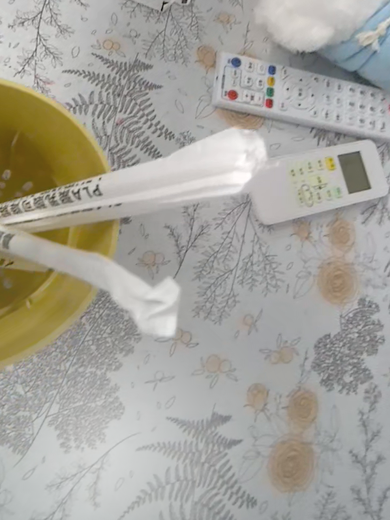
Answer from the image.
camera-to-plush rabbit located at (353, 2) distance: 0.311m
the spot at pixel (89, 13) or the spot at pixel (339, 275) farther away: the spot at pixel (339, 275)
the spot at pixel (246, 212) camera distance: 0.378m
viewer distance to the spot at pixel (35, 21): 0.309m
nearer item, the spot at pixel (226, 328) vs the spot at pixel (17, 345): the spot at pixel (17, 345)
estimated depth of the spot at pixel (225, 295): 0.372m
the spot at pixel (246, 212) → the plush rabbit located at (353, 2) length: 0.186m
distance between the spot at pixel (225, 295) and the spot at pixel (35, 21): 0.262m
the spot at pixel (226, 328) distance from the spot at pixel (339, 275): 0.110m
